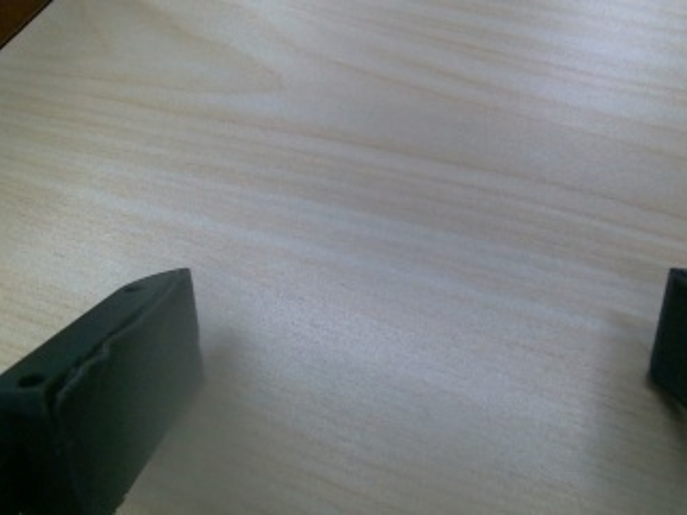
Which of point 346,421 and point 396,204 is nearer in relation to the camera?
point 346,421

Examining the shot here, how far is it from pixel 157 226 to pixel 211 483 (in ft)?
0.201

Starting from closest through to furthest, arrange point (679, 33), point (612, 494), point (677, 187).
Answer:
point (612, 494) → point (677, 187) → point (679, 33)

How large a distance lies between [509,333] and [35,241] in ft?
0.376

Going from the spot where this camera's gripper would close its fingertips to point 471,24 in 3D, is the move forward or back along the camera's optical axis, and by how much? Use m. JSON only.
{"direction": "forward", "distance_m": 0.031}

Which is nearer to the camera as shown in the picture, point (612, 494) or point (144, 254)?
point (612, 494)

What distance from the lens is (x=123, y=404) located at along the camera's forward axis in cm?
6.4

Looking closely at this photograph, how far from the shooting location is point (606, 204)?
0.364 ft

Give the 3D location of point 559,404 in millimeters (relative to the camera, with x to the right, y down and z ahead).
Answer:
(45, 30, 92)

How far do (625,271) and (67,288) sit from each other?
130mm

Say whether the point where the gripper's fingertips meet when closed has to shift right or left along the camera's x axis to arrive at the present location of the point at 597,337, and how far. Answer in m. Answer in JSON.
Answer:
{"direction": "right", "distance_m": 0.037}

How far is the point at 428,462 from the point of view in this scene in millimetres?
90

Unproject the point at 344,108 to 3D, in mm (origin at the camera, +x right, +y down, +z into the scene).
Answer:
(1, -42, 131)

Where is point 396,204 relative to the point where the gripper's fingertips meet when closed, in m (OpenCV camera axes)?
(-0.005, -0.020, 0.005)

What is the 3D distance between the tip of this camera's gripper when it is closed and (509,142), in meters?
0.047

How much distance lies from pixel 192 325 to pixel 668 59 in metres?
0.149

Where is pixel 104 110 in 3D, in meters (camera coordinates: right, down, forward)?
(-0.067, -0.042, 0.137)

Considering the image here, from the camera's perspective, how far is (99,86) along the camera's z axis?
141 millimetres

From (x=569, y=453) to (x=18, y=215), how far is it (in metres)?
0.139

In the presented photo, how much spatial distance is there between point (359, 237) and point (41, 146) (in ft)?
0.298

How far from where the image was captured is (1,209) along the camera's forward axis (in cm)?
12.4

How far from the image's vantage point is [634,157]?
11.6 cm

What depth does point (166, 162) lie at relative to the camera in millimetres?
127

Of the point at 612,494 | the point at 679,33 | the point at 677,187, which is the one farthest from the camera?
the point at 679,33

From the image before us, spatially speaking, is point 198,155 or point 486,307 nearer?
point 486,307

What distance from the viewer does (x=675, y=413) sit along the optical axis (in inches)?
3.52

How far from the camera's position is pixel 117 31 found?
15.1 centimetres
